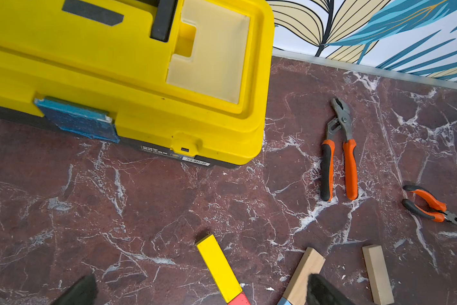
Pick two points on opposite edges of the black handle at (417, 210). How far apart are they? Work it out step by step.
True size ≈ 6.5 cm
Opposite edges: (402, 200), (429, 219)
Apparent size = √((429 - 402)² + (219 - 200)²) = 33 px
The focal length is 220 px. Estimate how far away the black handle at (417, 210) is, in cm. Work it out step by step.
Depth = focal length · true size / apparent size = 220 · 6.5 / 33 = 43.3 cm
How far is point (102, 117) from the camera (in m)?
0.194
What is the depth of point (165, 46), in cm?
19.6
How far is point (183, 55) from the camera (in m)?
0.208
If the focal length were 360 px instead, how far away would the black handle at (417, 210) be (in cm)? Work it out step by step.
Depth = focal length · true size / apparent size = 360 · 6.5 / 33 = 70.9 cm
